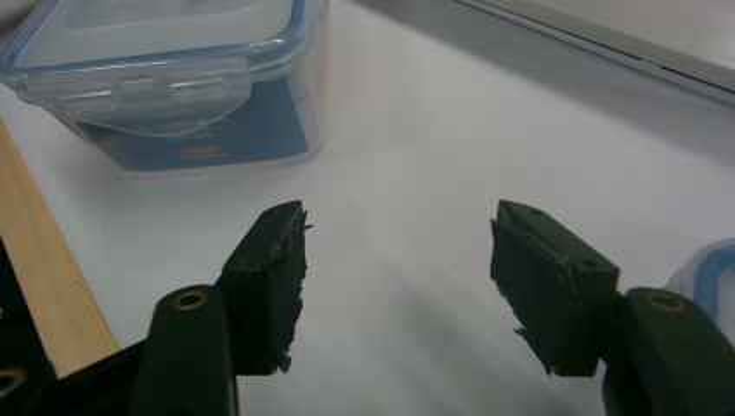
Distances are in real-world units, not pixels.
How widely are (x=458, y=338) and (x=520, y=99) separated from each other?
0.131 m

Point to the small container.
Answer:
(177, 78)

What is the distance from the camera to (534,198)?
0.541 feet

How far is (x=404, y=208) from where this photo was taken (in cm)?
16.9

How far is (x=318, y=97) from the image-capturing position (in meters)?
0.217

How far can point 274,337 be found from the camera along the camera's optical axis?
72 mm

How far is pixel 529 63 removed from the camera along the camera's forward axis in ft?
0.703

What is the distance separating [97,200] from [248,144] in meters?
0.085

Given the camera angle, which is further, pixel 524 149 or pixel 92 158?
pixel 92 158

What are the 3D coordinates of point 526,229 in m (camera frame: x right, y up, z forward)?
(0.036, -0.005, 0.085)

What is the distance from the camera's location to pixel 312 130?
18.3 centimetres

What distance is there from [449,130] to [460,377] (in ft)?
0.382

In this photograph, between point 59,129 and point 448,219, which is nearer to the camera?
point 448,219

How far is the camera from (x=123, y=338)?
149mm

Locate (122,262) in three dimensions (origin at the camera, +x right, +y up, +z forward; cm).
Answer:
(-11.0, -2.5, 16.9)

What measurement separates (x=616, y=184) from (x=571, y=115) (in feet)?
0.147

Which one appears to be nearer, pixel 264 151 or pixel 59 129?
pixel 264 151

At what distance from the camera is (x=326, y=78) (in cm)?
22.5
